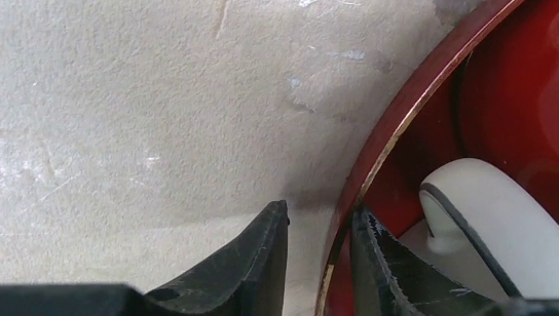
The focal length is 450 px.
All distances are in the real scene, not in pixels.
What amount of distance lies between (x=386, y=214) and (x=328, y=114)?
0.130 ft

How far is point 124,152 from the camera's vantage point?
0.447 feet

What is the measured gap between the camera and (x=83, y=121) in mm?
130

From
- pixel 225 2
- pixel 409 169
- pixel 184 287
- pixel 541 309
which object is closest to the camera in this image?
pixel 541 309

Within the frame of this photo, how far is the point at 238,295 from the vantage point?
0.074 meters

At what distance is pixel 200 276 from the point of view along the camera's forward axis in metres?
0.085

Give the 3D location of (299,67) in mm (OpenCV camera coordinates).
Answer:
(6, -27, 134)

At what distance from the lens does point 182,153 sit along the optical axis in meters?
0.140

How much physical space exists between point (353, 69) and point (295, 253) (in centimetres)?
7.1

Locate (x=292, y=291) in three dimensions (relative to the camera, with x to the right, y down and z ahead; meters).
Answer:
(0.005, 0.052, 0.173)

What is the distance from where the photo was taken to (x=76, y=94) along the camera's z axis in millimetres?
127

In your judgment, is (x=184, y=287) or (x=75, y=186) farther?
(x=75, y=186)

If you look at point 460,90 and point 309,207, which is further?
point 309,207

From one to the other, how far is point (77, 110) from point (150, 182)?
30mm

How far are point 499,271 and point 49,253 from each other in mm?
132

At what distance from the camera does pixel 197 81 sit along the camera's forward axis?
5.15 inches

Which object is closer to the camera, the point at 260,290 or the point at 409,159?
the point at 260,290

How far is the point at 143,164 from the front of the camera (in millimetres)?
139

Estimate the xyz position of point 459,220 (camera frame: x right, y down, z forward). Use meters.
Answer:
(0.041, 0.014, 0.098)

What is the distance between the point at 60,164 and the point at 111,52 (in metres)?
0.037

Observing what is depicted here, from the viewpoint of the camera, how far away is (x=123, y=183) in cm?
14.1

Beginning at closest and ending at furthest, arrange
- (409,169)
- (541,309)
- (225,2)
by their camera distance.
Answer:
1. (541,309)
2. (225,2)
3. (409,169)

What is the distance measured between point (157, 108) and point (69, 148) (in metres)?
0.028
